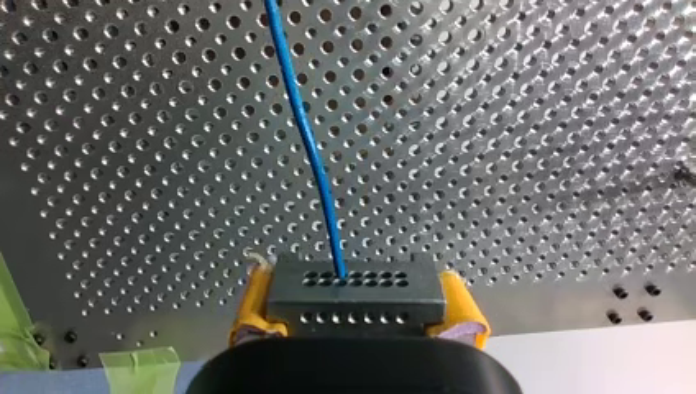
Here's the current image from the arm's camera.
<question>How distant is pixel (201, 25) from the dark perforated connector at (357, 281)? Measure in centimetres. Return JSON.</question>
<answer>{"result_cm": 26.9}</answer>
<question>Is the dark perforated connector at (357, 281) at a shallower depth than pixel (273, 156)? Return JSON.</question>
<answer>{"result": true}</answer>
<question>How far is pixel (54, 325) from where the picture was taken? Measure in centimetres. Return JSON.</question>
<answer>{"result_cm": 44.2}</answer>
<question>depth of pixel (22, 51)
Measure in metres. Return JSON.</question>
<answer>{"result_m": 0.328}</answer>
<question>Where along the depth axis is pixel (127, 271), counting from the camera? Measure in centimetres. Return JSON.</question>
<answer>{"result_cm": 41.6}</answer>
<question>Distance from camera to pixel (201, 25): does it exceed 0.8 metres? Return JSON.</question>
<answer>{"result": false}</answer>
